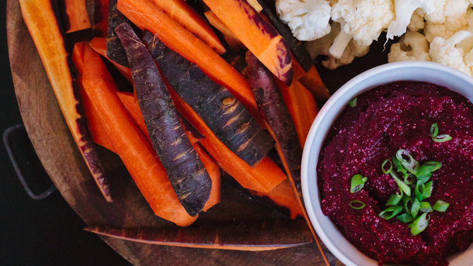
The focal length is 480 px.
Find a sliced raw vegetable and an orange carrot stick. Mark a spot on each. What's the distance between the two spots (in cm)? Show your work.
Sliced raw vegetable: at (221, 236), depth ≈ 26.4 cm
Orange carrot stick: at (127, 138), depth ≈ 25.1 cm
Offset in the image plane ≈ 7.2 cm
Depth offset = 26.4 - 25.1 = 1.3 cm
Distance = √(offset in the image plane² + depth offset²) = √(7.2² + 1.3²) = 7.3 cm
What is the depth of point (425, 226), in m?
0.215
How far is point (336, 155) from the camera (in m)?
0.223
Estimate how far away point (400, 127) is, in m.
0.220
